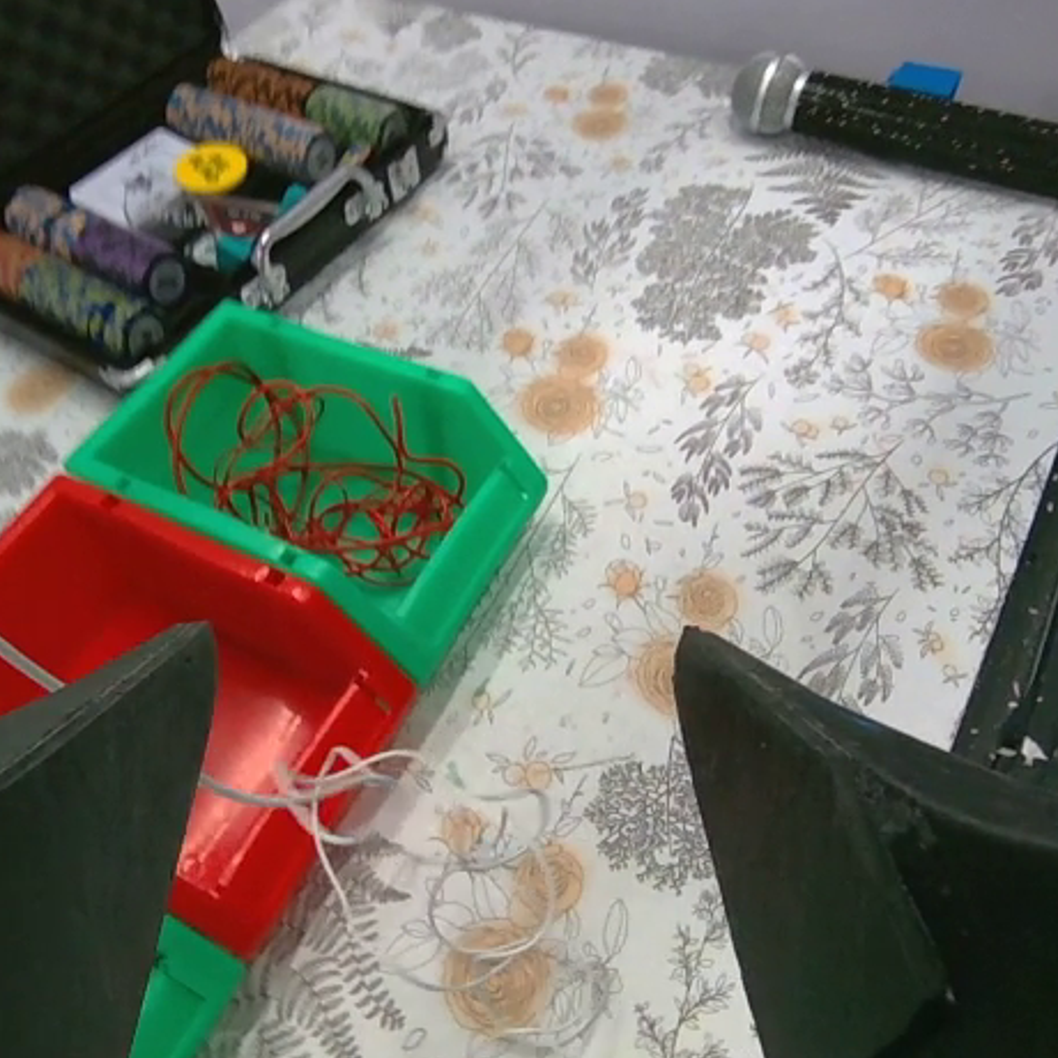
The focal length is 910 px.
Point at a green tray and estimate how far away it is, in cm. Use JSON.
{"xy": [417, 617], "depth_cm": 37.5}
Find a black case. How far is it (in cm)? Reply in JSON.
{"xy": [54, 72], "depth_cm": 61.0}
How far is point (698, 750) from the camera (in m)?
0.136
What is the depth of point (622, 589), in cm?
42.4
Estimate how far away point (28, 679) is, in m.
0.406
